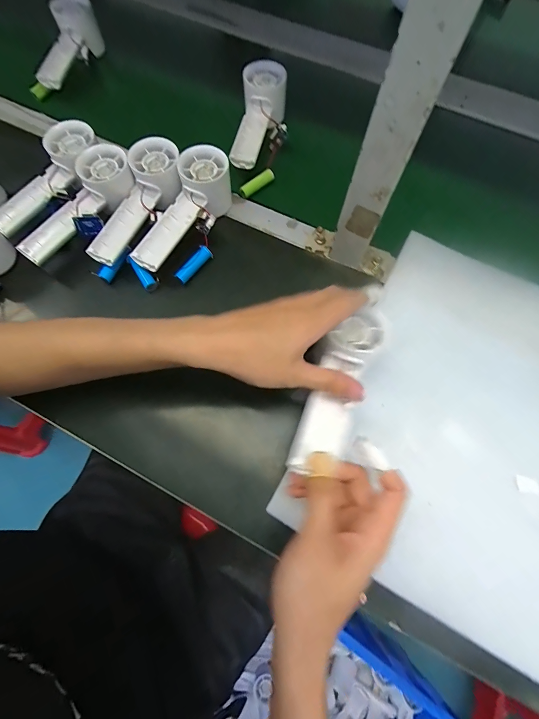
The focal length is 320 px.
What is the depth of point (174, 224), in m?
0.34
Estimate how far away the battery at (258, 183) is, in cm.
42.5
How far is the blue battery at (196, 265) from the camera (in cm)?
36.7
